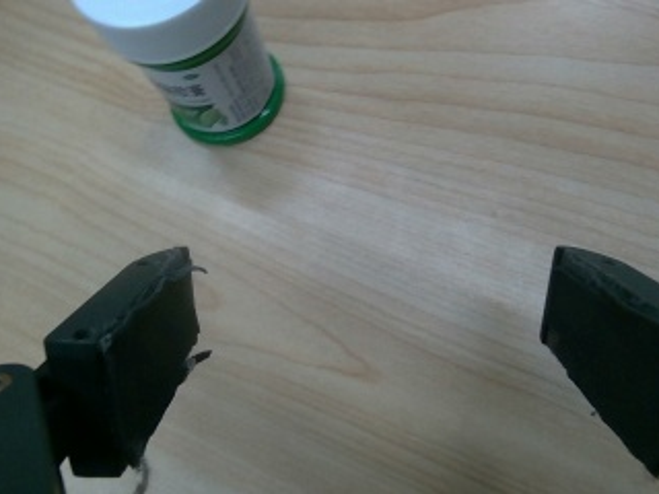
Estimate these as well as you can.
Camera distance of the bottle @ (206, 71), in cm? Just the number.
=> 11.4
